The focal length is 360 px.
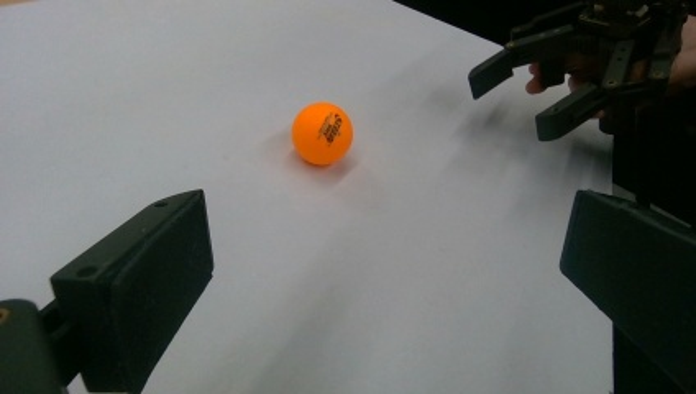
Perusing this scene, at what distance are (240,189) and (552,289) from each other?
0.198m

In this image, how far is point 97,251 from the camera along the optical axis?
64 mm

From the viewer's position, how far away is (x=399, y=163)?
0.872ft

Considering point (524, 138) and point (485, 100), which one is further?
point (485, 100)

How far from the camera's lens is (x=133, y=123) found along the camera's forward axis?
235mm

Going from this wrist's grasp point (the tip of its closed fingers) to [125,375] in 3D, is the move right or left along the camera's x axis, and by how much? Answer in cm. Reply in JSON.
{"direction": "left", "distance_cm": 4.8}

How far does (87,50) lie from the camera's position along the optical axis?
279mm

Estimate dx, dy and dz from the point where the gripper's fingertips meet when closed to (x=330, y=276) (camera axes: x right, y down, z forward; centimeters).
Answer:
(-1.9, 4.0, 7.7)

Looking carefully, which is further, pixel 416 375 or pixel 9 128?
pixel 9 128

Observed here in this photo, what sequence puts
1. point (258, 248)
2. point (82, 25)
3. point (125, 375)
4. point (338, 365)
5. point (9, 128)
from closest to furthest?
point (125, 375) < point (338, 365) < point (258, 248) < point (9, 128) < point (82, 25)

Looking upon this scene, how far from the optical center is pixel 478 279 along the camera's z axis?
20.7cm

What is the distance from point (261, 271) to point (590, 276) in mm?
142

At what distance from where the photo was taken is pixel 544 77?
0.300 meters

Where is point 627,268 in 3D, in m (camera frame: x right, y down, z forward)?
(0.060, 0.015, 0.076)

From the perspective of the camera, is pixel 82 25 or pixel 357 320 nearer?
pixel 357 320

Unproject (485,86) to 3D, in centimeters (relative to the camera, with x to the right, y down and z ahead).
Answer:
(11.3, -9.2, 29.4)

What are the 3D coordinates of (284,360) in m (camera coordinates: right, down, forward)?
(-0.028, 0.071, 0.156)

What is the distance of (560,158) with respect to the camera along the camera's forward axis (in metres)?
0.316

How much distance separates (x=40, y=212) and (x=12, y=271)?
0.110 feet

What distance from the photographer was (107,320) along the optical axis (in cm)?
5.8

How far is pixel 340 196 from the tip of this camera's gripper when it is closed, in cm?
11.9

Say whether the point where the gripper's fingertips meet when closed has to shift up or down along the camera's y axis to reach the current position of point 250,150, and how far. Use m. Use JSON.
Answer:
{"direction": "up", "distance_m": 0.034}

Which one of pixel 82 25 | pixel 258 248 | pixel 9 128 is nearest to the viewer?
pixel 258 248

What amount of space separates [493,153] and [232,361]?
252 mm

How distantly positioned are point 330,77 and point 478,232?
0.628 ft

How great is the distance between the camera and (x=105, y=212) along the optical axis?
0.186m

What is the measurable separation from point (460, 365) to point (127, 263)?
15.8 cm
